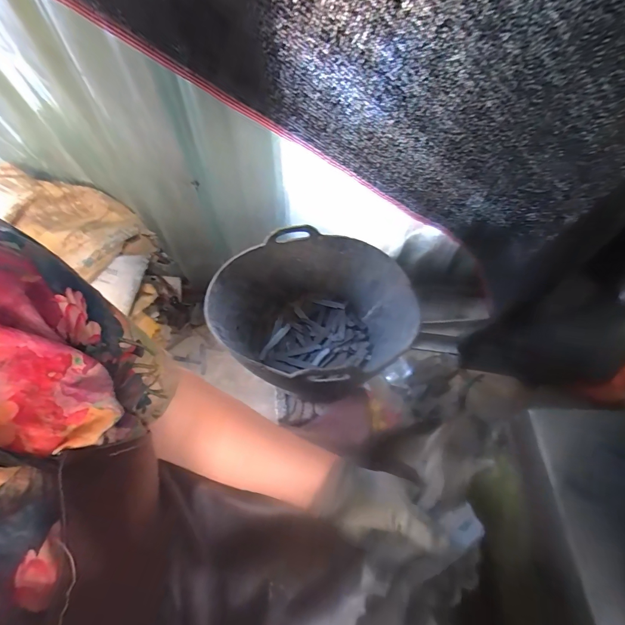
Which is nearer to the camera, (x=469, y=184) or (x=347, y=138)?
(x=347, y=138)

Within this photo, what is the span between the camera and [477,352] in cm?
125.8

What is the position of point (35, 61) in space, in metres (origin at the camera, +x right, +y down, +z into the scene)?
(-0.586, -0.531, 0.718)

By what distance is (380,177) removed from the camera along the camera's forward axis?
2.672 feet

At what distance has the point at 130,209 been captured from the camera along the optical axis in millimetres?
1114

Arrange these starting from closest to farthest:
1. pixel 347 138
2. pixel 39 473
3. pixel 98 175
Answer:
1. pixel 39 473
2. pixel 347 138
3. pixel 98 175

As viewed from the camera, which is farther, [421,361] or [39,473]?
[421,361]

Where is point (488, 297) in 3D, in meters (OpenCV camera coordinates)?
(0.727, -0.063, 1.405)

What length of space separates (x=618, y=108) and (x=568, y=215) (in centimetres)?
25.9

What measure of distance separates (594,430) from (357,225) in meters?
0.98

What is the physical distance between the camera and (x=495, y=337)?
1.26 meters

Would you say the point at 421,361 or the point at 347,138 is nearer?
the point at 347,138

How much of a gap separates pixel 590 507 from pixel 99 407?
484 millimetres

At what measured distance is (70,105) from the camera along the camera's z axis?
78.9 centimetres

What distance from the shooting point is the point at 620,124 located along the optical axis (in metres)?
0.81

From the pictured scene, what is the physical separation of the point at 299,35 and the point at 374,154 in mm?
283

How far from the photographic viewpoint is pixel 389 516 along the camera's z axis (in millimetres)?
347

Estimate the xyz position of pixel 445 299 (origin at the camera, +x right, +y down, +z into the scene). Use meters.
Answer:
(0.549, -0.053, 1.398)

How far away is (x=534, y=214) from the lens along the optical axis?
1.01 m

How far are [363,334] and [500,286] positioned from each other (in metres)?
0.82

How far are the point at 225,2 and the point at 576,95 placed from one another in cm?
76.0

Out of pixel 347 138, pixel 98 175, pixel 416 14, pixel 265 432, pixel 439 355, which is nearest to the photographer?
pixel 265 432

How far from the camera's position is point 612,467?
1.257ft
